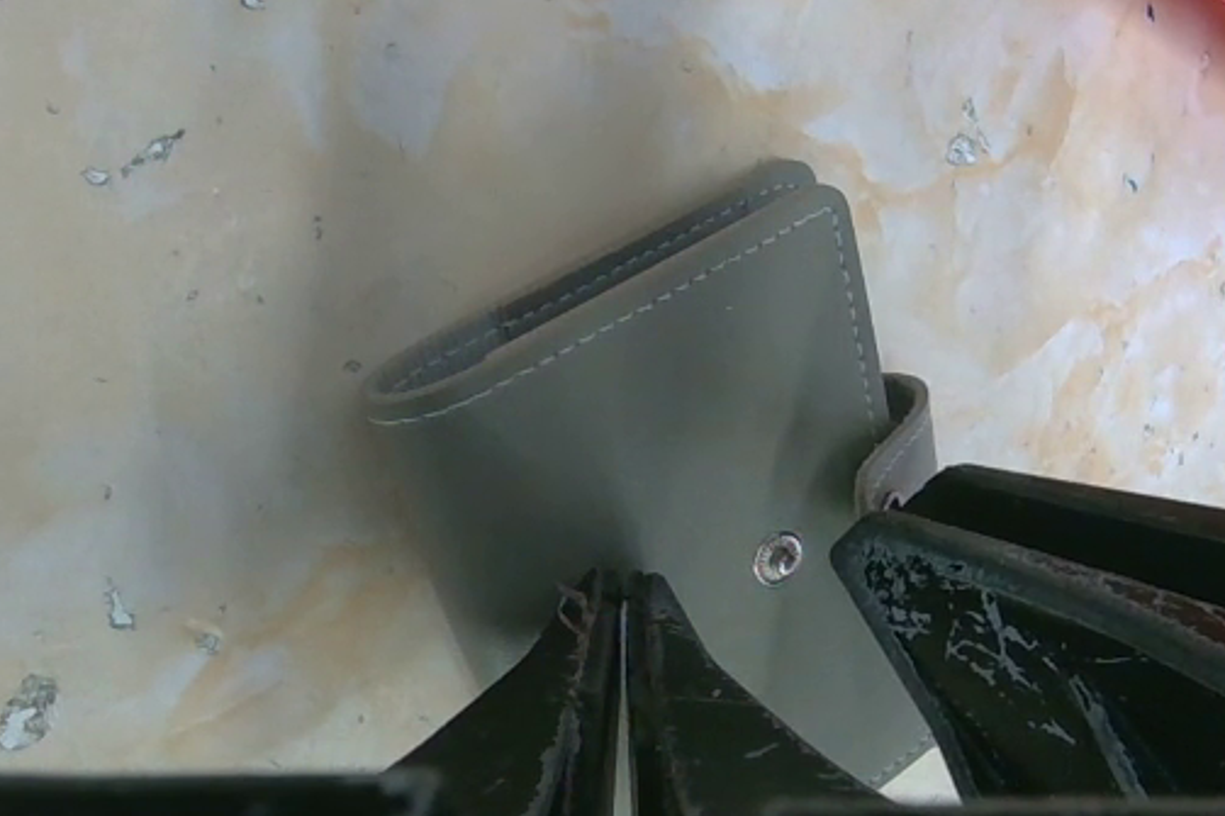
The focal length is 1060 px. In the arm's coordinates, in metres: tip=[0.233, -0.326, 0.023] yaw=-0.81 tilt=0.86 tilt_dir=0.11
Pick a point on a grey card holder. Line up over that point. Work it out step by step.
Grey card holder: at (661, 425)
Going straight down, the gripper lands at: (562, 570)
Gap right in the picture ≈ 0.005 m
Gap up in the picture ≈ 0.024 m
Picture right, in the arm's axes = (cos(yaw), sin(yaw)) = (cos(-0.81), sin(-0.81)) = (0.689, -0.724)
Picture up, in the arm's axes = (-sin(yaw), cos(yaw)) = (0.724, 0.689)
Move = gap right · picture right + gap up · picture up = 0.005 · (0.689, -0.724) + 0.024 · (0.724, 0.689) = (0.021, 0.013) m
Target = tip + move = (0.233, -0.326) + (0.021, 0.013) = (0.254, -0.313) m
Length of the move = √(0.021² + 0.013²) = 0.025 m
Lined up already (within 0.02 m)? 0.025 ≥ 0.02, so no
